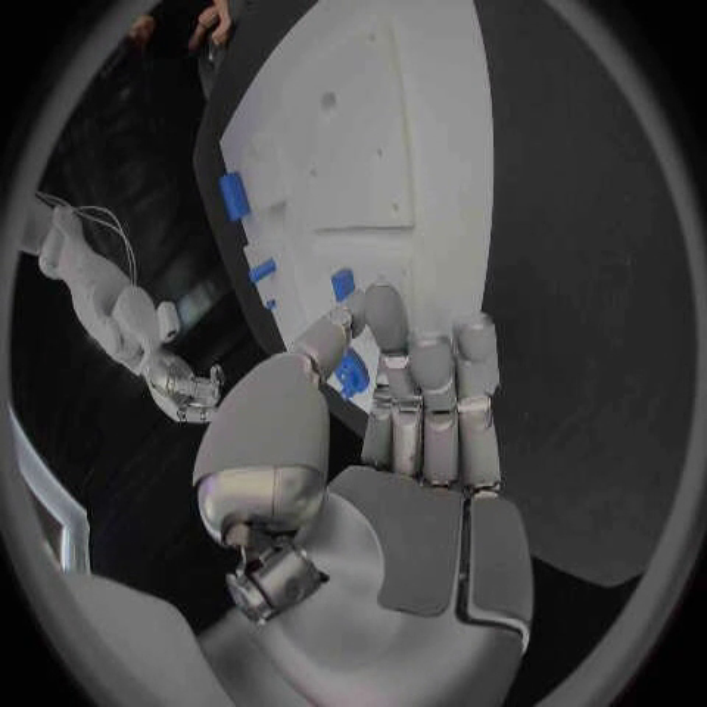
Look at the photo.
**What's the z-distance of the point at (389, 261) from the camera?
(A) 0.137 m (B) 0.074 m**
A

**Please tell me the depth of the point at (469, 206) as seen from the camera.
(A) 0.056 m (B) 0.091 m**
B

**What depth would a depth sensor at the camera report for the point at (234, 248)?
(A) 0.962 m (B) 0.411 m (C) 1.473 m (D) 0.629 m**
B

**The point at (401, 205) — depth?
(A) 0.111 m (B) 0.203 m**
A

